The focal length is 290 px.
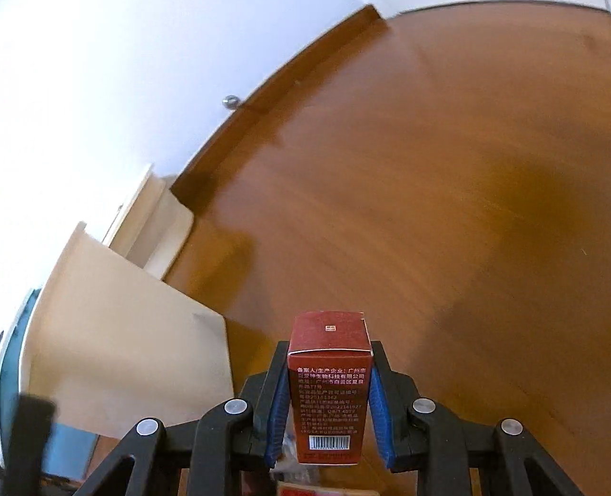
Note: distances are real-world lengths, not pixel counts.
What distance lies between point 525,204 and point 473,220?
55 mm

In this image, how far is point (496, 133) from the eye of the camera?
0.904 ft

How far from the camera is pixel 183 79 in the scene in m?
0.774

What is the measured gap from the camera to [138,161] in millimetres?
815

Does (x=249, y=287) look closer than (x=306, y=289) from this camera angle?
No

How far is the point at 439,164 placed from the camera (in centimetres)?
30.8

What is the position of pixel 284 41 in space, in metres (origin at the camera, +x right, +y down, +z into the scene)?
(-0.092, -0.743, 0.856)

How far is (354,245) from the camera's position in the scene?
12.83 inches

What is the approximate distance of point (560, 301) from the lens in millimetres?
155

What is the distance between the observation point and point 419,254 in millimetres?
264

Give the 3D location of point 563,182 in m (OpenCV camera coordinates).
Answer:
(0.242, -0.071, 0.193)

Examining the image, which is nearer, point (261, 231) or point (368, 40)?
point (261, 231)

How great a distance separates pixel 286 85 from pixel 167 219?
60.6 centimetres

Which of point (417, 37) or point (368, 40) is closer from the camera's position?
point (417, 37)

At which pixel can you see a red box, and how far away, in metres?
(329, 393), 0.098 metres

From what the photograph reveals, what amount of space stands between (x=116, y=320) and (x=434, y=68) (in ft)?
2.048

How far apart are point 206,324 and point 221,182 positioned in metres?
0.488

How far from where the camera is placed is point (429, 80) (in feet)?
1.386
